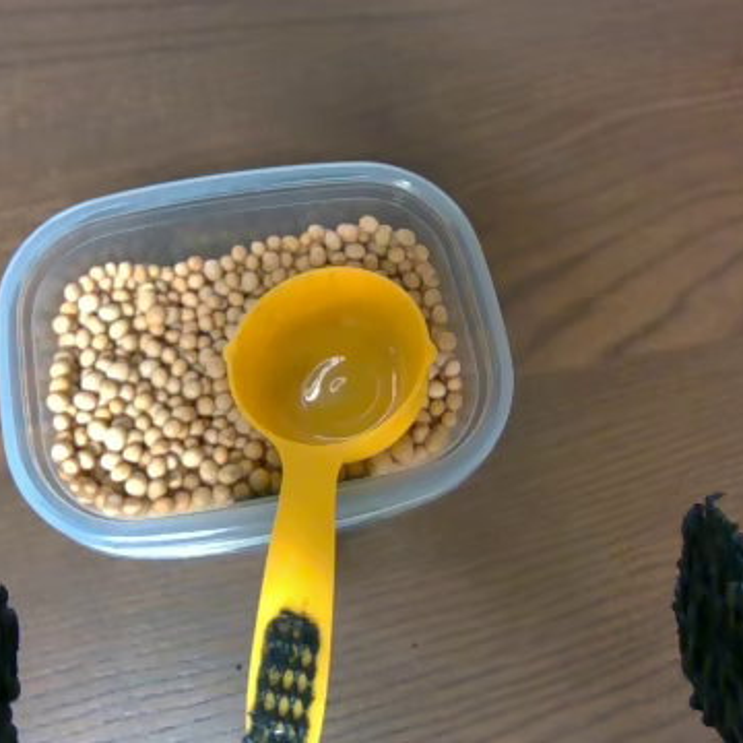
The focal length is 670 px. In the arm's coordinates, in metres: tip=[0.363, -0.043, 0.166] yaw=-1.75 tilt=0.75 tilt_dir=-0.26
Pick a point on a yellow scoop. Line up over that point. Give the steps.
Yellow scoop: at (329, 351)
Going straight down, the gripper lands at: (294, 602)
Error right in the picture ~ 0.011 m
Error up in the picture ~ 0.083 m
Picture right, in the arm's axes = (cos(yaw), sin(yaw)) = (cos(-1.75), sin(-1.75)) = (-0.178, -0.984)
Picture up, in the arm's axes = (-sin(yaw), cos(yaw)) = (0.984, -0.178)
Move = error right * picture right + error up * picture up = 0.011 * (-0.178, -0.984) + 0.083 * (0.984, -0.178) = (0.080, -0.026) m
Goal = tip + move = (0.363, -0.043) + (0.080, -0.026) = (0.443, -0.069) m
Distance to move = sqrt(0.080**2 + (-0.026)**2) = 0.084 m
Lined up before moving (within 0.02 m)? 0.084 >= 0.02, so no
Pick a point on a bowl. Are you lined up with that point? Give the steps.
Bowl: at (164, 223)
Going straight down, the gripper lands at: (294, 602)
Error right in the picture ~ -0.047 m
Error up in the picture ~ 0.123 m
Picture right, in the arm's axes = (cos(yaw), sin(yaw)) = (cos(-1.75), sin(-1.75)) = (-0.178, -0.984)
Picture up, in the arm's axes = (-sin(yaw), cos(yaw)) = (0.984, -0.178)
Move = error right * picture right + error up * picture up = -0.047 * (-0.178, -0.984) + 0.123 * (0.984, -0.178) = (0.129, 0.024) m
Goal = tip + move = (0.363, -0.043) + (0.129, 0.024) = (0.492, -0.019) m
Distance to move = sqrt(0.129**2 + 0.024**2) = 0.131 m
Lined up (within 0.02 m)? 0.131 >= 0.02, so no
